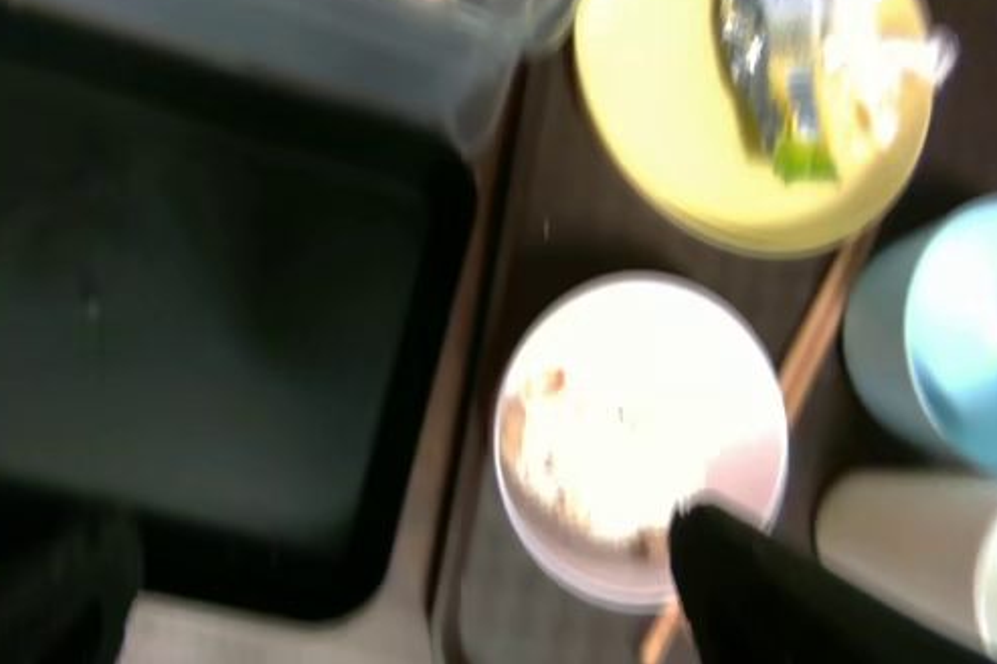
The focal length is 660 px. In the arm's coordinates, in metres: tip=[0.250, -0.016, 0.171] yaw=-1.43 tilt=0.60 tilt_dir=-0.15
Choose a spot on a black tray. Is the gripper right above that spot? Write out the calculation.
Black tray: at (106, 254)
Where the gripper would land: (313, 433)
Offset right in the image ~ -0.084 m
Offset up in the image ~ 0.071 m
Image right, in the arm's axes = (cos(yaw), sin(yaw)) = (cos(-1.43), sin(-1.43)) = (0.140, -0.990)
Image up, in the arm's axes = (-sin(yaw), cos(yaw)) = (0.990, 0.140)
Move = offset right * image right + offset up * image up = -0.084 * (0.140, -0.990) + 0.071 * (0.990, 0.140) = (0.059, 0.093) m
Goal = tip + move = (0.250, -0.016) + (0.059, 0.093) = (0.309, 0.077) m
Length of the move = sqrt(0.059**2 + 0.093**2) = 0.110 m
Lined up (within 0.02 m)? 0.110 >= 0.02, so no
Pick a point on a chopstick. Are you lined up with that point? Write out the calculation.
Chopstick: at (811, 343)
Where the gripper would land: (313, 433)
Offset right in the image ~ 0.236 m
Offset up in the image ~ 0.041 m
Image right, in the arm's axes = (cos(yaw), sin(yaw)) = (cos(-1.43), sin(-1.43)) = (0.140, -0.990)
Image up, in the arm's axes = (-sin(yaw), cos(yaw)) = (0.990, 0.140)
Move = offset right * image right + offset up * image up = 0.236 * (0.140, -0.990) + 0.041 * (0.990, 0.140) = (0.074, -0.228) m
Goal = tip + move = (0.250, -0.016) + (0.074, -0.228) = (0.324, -0.244) m
Length of the move = sqrt(0.074**2 + (-0.228)**2) = 0.240 m
Lined up (within 0.02 m)? 0.240 >= 0.02, so no
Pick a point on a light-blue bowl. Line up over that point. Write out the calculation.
Light-blue bowl: at (943, 333)
Where the gripper would land: (313, 433)
Offset right in the image ~ 0.310 m
Offset up in the image ~ 0.047 m
Image right, in the arm's axes = (cos(yaw), sin(yaw)) = (cos(-1.43), sin(-1.43)) = (0.140, -0.990)
Image up, in the arm's axes = (-sin(yaw), cos(yaw)) = (0.990, 0.140)
Move = offset right * image right + offset up * image up = 0.310 * (0.140, -0.990) + 0.047 * (0.990, 0.140) = (0.090, -0.300) m
Goal = tip + move = (0.250, -0.016) + (0.090, -0.300) = (0.340, -0.316) m
Length of the move = sqrt(0.090**2 + (-0.300)**2) = 0.313 m
Lined up to begin with (within 0.02 m)? 0.313 >= 0.02, so no
